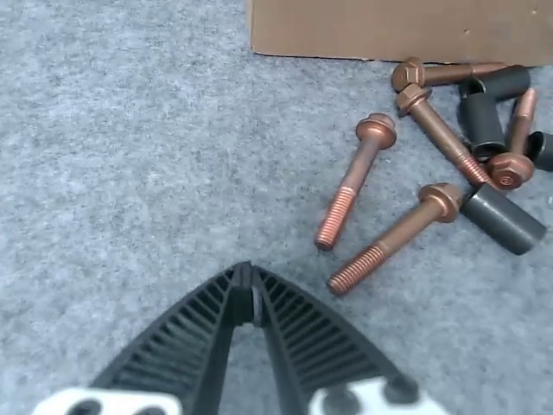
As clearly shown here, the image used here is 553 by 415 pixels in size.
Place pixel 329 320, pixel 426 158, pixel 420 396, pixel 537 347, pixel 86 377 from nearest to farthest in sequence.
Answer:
pixel 420 396
pixel 329 320
pixel 86 377
pixel 537 347
pixel 426 158

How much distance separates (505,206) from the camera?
18.1cm

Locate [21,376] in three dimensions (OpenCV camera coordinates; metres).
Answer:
(-0.093, 0.061, 0.142)

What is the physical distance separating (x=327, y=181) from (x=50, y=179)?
129mm

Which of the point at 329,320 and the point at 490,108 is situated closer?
the point at 329,320

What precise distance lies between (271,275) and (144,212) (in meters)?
0.081

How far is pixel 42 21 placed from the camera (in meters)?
0.220

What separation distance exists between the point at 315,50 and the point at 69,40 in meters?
0.137

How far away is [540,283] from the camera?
18.3 centimetres

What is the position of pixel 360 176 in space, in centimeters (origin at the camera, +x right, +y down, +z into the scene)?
(4.1, -1.5, 18.5)

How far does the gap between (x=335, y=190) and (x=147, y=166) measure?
0.301 feet

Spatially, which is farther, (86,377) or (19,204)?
(19,204)

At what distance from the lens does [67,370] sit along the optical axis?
144 mm

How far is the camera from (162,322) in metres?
0.099

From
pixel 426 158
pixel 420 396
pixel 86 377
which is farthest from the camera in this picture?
pixel 426 158

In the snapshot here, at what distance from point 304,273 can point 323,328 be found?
0.074 meters

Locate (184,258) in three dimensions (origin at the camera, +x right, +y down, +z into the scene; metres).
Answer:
(-0.039, 0.022, 0.168)

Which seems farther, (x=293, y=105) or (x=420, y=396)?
(x=293, y=105)

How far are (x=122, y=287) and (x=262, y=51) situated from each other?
148 millimetres

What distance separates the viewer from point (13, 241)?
0.163 meters

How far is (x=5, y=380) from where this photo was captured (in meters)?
0.140

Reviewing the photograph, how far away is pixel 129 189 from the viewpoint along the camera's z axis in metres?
0.180

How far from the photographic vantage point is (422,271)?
0.179 meters
